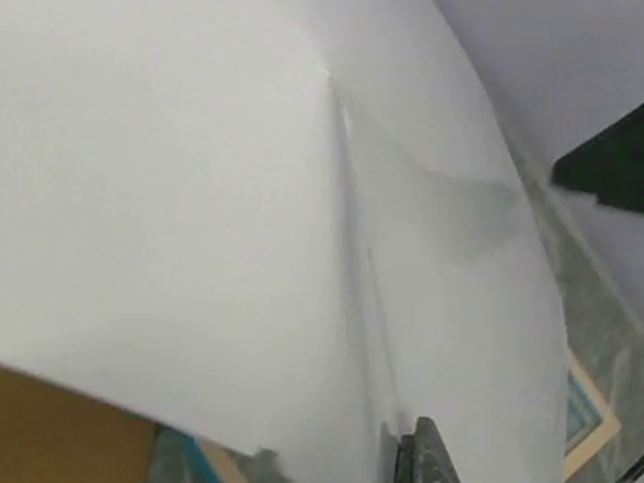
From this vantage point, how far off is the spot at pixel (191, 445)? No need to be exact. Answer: About 22in.
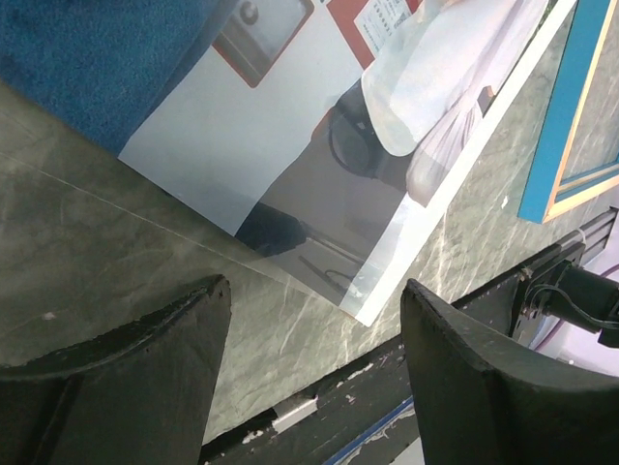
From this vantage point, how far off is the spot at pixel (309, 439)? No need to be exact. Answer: About 9in.
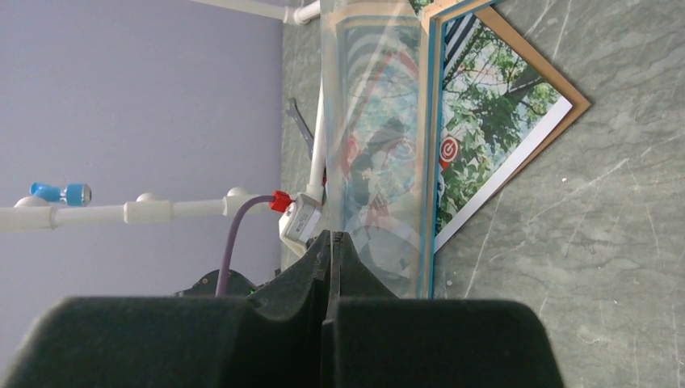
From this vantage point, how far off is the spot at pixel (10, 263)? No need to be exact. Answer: About 27in.
